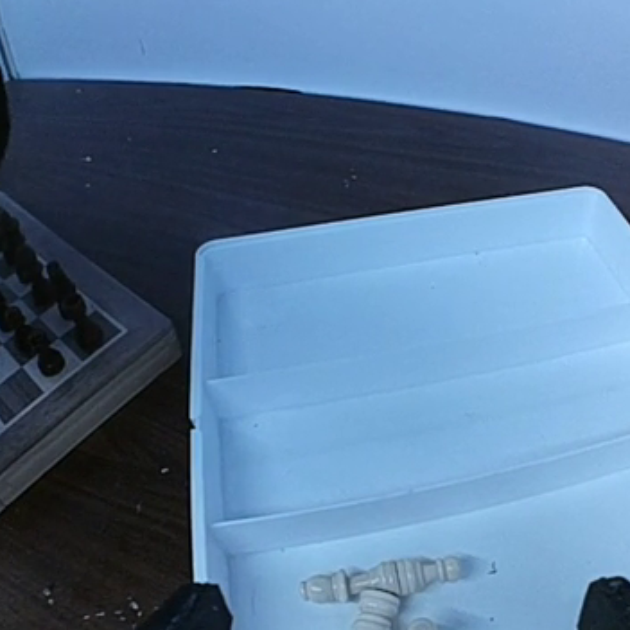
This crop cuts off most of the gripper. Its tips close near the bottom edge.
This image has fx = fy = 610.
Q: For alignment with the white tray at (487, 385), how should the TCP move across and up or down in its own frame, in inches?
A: right by 1.9 and down by 3.6
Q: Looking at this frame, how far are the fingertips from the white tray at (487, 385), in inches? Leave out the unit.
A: 9.4
